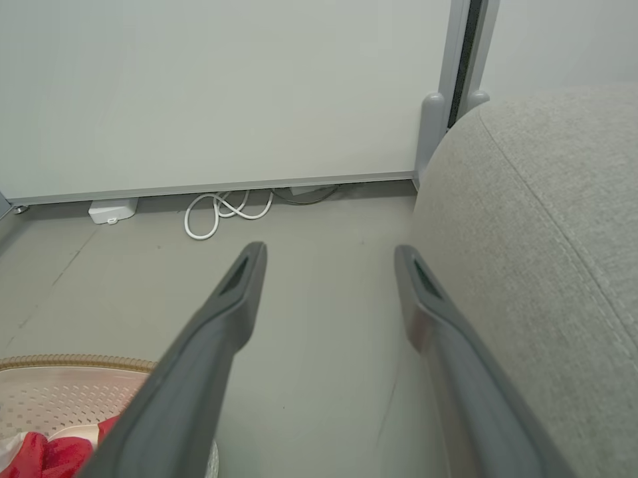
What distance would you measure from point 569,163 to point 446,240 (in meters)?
0.108

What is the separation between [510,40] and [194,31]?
1.673ft

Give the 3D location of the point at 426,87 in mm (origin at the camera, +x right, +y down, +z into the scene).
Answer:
(191, -270, 563)

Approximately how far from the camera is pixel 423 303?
77 millimetres

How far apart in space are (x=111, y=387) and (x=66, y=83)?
1.711 feet

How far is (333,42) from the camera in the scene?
20.32 inches

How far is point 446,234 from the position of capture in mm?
283

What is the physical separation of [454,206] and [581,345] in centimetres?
15.5

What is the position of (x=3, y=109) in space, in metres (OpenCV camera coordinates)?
(-0.585, -0.241, 0.591)

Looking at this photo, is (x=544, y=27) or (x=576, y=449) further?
(x=544, y=27)

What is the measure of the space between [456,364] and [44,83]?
76.9cm

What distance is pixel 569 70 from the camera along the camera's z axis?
20.95 inches

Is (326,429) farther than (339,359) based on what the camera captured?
No

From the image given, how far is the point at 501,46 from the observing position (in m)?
0.512

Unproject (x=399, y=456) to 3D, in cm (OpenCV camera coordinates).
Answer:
(9.8, 26.6, 38.7)

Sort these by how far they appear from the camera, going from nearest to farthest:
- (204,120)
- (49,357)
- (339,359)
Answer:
(49,357) < (339,359) < (204,120)

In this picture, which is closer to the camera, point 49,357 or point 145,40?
point 49,357

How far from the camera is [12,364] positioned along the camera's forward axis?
0.344 meters

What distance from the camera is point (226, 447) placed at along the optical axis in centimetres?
41.2

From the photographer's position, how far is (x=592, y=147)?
20.4cm

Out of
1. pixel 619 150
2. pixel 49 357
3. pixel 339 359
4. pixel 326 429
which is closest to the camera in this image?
pixel 619 150

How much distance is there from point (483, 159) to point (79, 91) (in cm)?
66.8

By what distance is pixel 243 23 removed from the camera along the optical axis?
1.636ft
